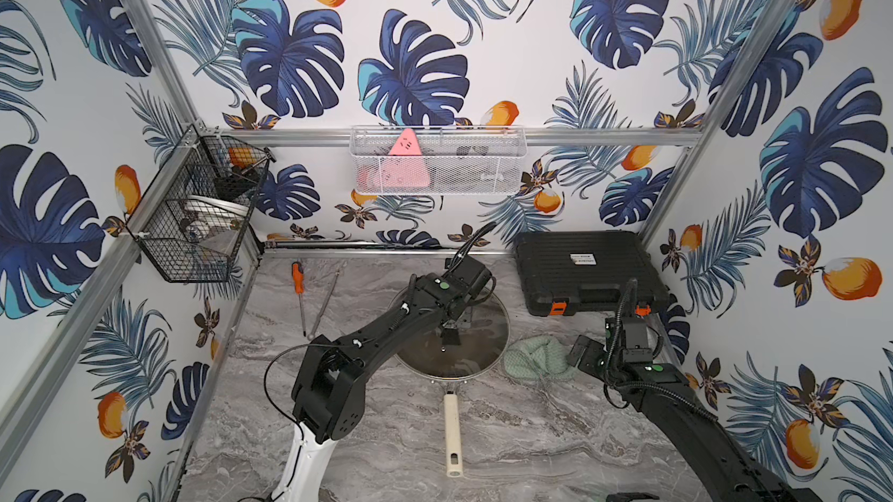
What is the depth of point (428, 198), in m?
1.120
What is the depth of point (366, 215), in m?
1.177
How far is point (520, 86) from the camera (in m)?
0.876
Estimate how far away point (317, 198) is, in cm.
112.8
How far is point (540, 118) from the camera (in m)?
0.930
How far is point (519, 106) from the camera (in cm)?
90.5
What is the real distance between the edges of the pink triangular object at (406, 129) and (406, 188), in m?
0.131
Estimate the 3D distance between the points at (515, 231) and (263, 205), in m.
0.752
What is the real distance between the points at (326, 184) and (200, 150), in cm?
30.2
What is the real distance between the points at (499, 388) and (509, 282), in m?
0.350
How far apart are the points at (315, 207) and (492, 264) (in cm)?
55.0
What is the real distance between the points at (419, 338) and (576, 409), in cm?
50.6
